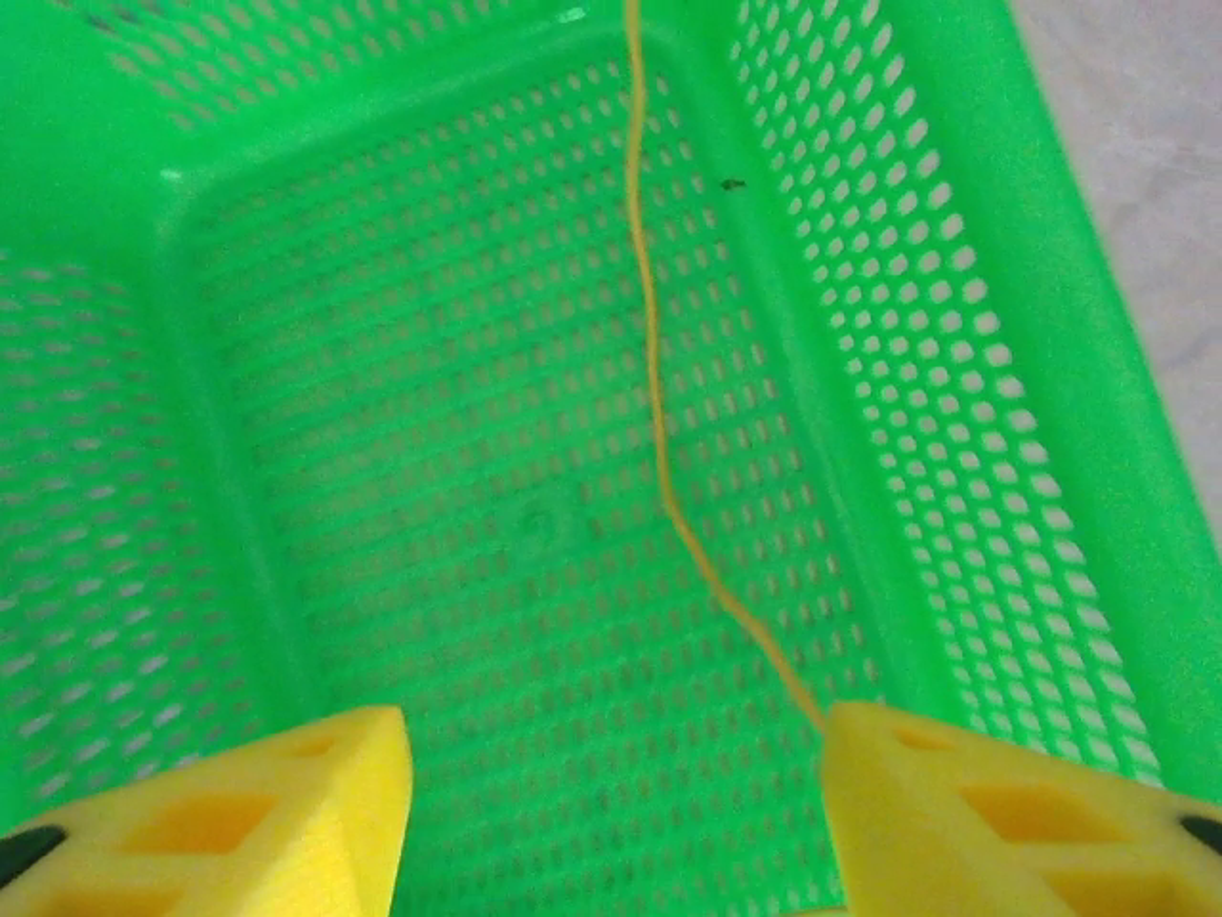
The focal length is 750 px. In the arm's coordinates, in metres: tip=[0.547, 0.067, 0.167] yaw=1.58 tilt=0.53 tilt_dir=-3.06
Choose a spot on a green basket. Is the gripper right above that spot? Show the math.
Green basket: at (329, 453)
Going straight down, the gripper lands at: (632, 602)
Offset right in the picture ≈ -0.099 m
Offset up in the picture ≈ 0.049 m
Picture right, in the arm's axes = (cos(yaw), sin(yaw)) = (cos(1.58), sin(1.58)) = (-0.009, 1.000)
Picture up, in the arm's axes = (-sin(yaw), cos(yaw)) = (-1.000, -0.009)
Move = offset right · picture right + offset up · picture up = -0.099 · (-0.009, 1.000) + 0.049 · (-1.000, -0.009) = (-0.048, -0.099) m
New position = tip + move = (0.547, 0.067) + (-0.048, -0.099) = (0.499, -0.032) m
Length of the move = √((-0.048)² + (-0.099)²) = 0.110 m
Lined up (within 0.02 m)? 0.110 ≥ 0.02, so no
